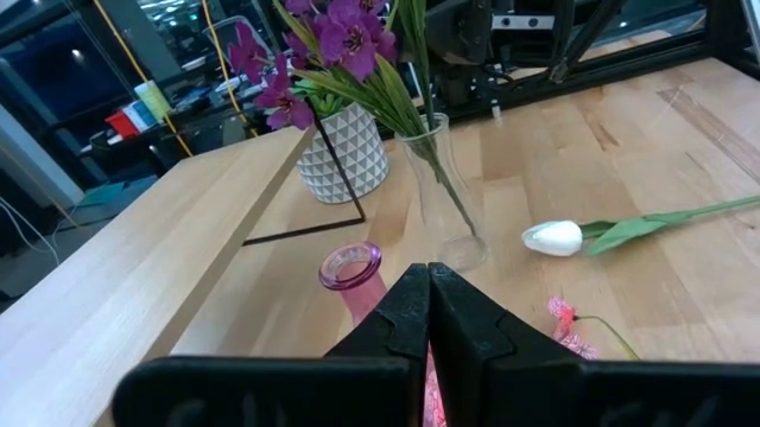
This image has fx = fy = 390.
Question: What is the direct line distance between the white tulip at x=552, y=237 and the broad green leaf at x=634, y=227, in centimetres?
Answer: About 6.8 cm

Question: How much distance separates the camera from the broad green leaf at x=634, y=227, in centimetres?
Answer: About 32.3 cm

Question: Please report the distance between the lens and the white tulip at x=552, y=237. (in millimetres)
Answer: About 331 mm

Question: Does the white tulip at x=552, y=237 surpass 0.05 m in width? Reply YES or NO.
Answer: NO

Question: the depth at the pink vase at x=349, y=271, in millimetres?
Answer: About 200 mm

